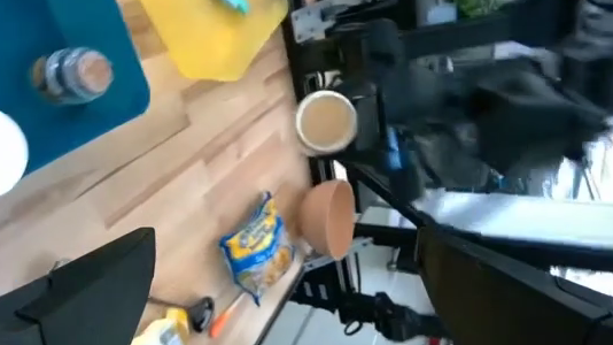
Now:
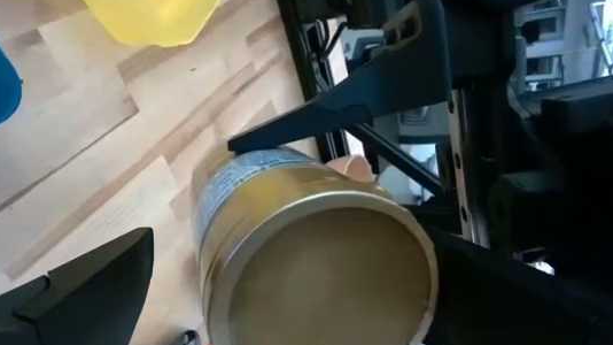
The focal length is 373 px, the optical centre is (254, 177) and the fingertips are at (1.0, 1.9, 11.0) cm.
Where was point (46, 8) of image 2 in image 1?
[145, 50]
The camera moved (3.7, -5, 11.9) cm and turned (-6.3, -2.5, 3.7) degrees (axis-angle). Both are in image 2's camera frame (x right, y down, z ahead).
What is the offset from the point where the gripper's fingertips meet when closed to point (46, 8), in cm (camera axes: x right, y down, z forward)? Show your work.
In image 1: (145, 50)
Lens distortion: small
Without the rotation = (145, 50) rotated by (6.3, 2.5, -3.7) degrees = (149, 11)
Disparity in x = 149 - 46 = 103 px
Pixels from centre = 149 - 254 = -105 px
Depth = (focal length * move right - pixels from centre * move ahead) / disparity = (373 * 3.7 - (-105) * 11.9) / 103 = (1380.1 - (-1249.5)) / 103 = 2629.6 / 103 = 25.5 cm
Right of the camera ≈ -14.4 cm
Down from the camera ≈ -11.7 cm
From the fingertips = (right, down, depth) - fingertips = (-14.4, -11.7, 25.5) - (1.0, 1.9, 11.0) = (-15.4, -13.6, 14.5) cm
Between the fingers? no
